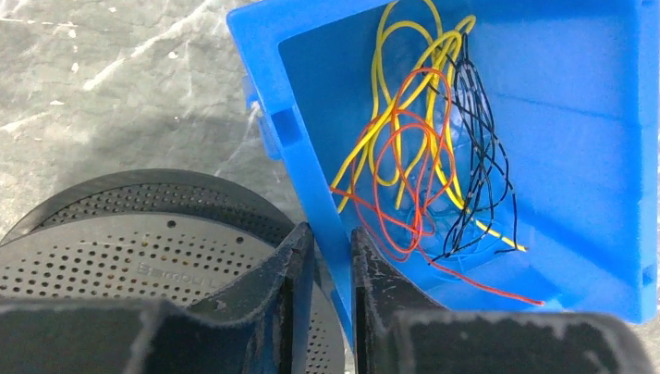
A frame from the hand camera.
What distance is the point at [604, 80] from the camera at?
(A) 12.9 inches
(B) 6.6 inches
B
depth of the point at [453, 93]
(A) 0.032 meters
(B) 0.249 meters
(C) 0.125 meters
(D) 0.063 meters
B
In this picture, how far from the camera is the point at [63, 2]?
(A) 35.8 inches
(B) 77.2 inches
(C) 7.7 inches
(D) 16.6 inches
C
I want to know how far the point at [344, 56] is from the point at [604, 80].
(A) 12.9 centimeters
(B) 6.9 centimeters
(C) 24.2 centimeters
A
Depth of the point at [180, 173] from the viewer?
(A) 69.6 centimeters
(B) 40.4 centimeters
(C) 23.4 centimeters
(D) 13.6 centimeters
C
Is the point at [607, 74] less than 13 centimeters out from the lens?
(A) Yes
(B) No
B
